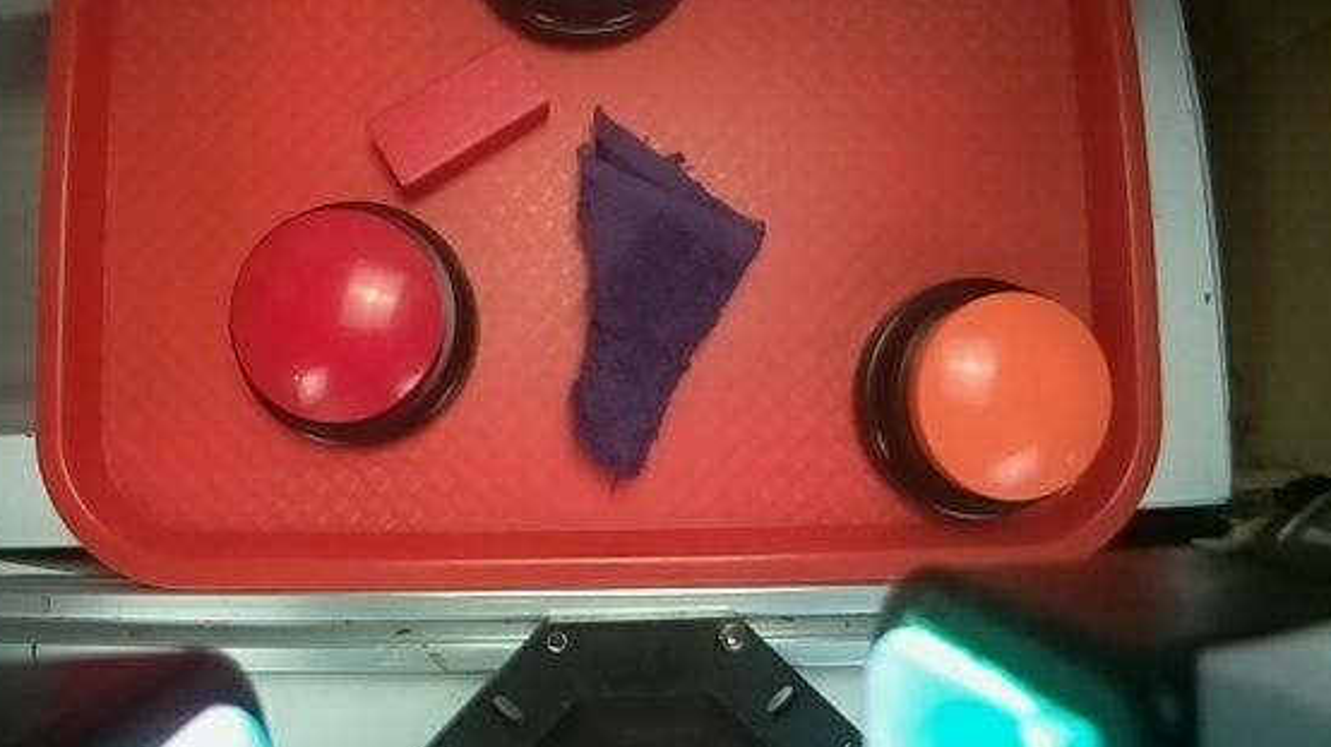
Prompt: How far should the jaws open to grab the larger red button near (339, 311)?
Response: 7.3 centimetres.

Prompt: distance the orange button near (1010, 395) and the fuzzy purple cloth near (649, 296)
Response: 12.3 centimetres.

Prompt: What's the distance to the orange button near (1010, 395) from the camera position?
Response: 25.5 centimetres.

